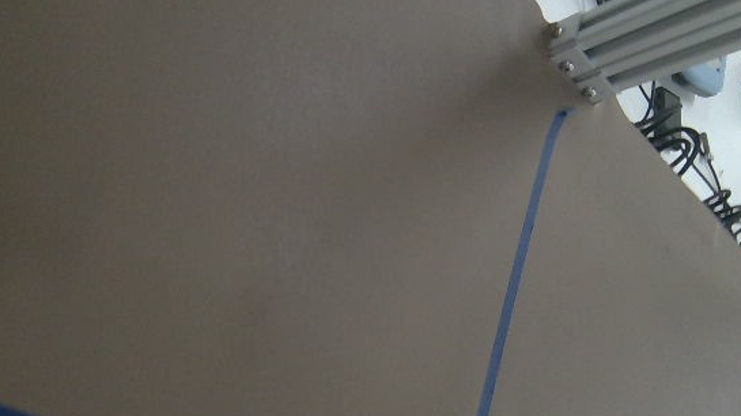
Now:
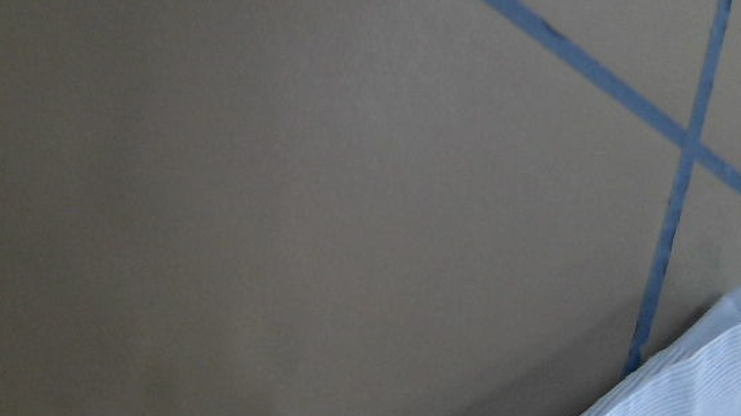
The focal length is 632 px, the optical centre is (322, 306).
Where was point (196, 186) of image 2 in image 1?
out of view
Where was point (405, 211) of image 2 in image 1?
out of view
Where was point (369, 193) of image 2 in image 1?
out of view
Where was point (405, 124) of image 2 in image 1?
out of view
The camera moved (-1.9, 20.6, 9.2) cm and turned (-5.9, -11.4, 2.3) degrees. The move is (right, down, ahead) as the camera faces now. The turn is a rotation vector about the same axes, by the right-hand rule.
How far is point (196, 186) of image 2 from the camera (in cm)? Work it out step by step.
Same point in image 1: out of view, so can't triangulate
Estimated depth ~ 17.8 cm
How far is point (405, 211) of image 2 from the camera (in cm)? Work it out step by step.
Same point in image 1: out of view, so can't triangulate
Estimated depth ~ 20.9 cm
